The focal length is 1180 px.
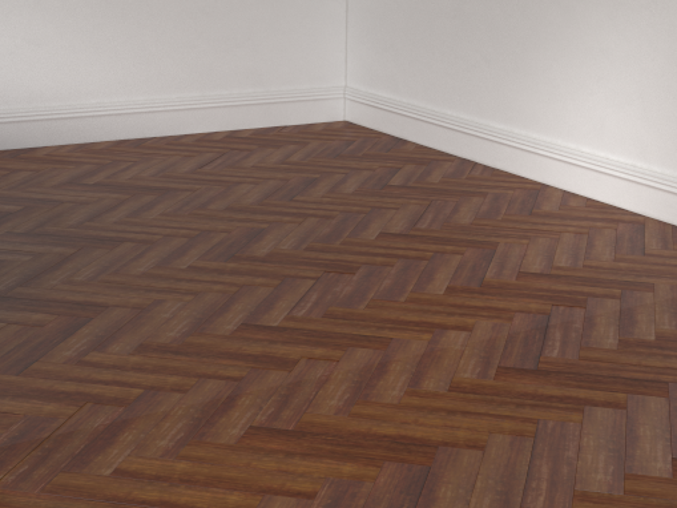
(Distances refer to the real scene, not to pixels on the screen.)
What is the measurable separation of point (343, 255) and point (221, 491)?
2.21 m

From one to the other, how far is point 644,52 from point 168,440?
3559mm

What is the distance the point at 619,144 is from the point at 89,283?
289 cm

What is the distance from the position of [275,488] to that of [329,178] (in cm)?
368

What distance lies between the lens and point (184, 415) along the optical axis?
3.61 metres

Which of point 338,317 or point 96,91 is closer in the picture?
point 338,317

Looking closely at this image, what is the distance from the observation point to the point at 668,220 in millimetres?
5882

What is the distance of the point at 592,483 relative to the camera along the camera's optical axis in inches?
126

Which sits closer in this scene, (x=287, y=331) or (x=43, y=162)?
(x=287, y=331)

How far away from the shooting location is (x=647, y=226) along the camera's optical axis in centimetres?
581

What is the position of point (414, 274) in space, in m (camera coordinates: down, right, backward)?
(0.09, 0.32, -5.00)

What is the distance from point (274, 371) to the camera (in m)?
3.95

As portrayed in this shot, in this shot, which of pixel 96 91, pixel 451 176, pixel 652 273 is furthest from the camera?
pixel 96 91

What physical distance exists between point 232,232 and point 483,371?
1.97m

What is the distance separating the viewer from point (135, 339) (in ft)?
13.9

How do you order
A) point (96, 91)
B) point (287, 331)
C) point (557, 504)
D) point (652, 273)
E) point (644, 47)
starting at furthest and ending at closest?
point (96, 91) → point (644, 47) → point (652, 273) → point (287, 331) → point (557, 504)

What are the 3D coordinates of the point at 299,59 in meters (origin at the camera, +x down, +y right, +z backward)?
(-1.34, -0.26, -8.18)

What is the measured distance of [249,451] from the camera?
3.38 meters

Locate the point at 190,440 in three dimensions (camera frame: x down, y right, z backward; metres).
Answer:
(0.54, -0.43, -3.44)

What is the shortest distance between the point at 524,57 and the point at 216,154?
1950 mm

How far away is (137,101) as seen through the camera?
7.65 m

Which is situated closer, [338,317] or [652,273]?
[338,317]

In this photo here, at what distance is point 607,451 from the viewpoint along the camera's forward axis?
3384 millimetres
